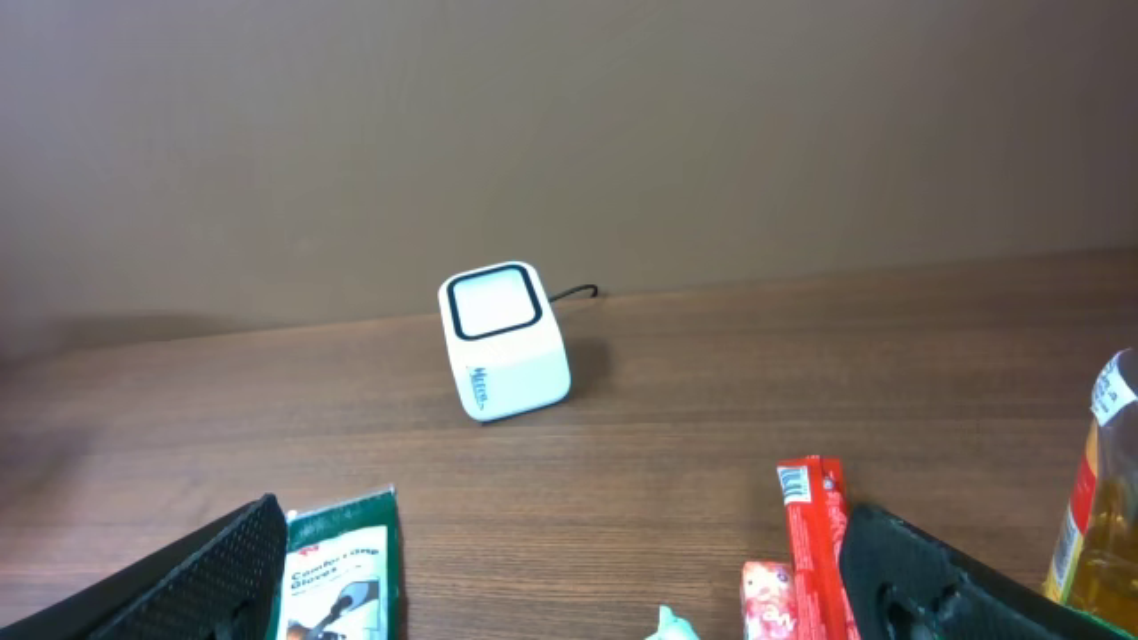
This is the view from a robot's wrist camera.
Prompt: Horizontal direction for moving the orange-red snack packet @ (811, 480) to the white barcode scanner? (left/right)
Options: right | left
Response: left

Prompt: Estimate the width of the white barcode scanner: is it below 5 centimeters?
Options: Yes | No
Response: No

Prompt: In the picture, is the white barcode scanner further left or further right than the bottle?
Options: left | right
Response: left

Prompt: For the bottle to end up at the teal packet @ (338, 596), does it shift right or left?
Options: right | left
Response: left

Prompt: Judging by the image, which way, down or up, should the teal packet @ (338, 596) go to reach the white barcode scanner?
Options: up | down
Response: up

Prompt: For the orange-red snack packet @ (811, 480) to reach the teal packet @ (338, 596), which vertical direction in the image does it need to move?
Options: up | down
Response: down

